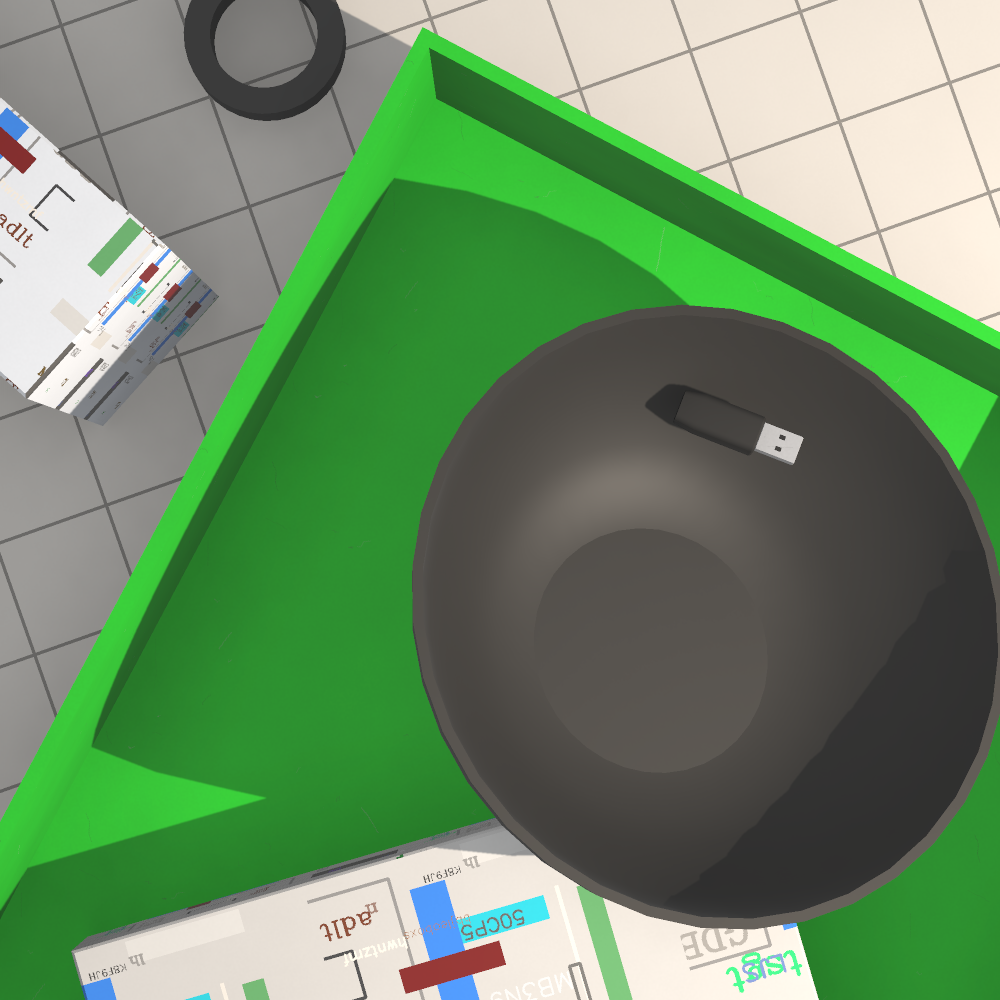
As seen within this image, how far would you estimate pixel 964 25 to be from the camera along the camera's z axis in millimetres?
1200

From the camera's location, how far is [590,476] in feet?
3.751

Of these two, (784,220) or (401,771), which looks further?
(401,771)

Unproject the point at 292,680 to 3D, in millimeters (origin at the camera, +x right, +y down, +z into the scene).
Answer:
(-62, 54, 1193)

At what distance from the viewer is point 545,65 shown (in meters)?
1.200

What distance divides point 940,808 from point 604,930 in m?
0.108

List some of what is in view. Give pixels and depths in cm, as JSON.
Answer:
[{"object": "plug", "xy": [735, 427], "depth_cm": 113.0}]

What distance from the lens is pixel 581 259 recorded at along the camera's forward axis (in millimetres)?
1196

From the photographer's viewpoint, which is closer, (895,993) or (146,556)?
(146,556)

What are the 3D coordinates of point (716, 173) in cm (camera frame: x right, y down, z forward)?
(6.5, -9.8, 119.9)

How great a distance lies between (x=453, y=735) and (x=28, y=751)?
18.7cm

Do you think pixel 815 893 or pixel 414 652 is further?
pixel 414 652

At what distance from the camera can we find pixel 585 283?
3.922 ft

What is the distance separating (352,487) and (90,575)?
3.28 inches

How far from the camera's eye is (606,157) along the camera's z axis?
1116 mm

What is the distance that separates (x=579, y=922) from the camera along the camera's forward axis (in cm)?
114.5

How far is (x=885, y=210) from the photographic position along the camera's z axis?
47.20 inches

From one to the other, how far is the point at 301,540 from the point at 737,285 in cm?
15.2
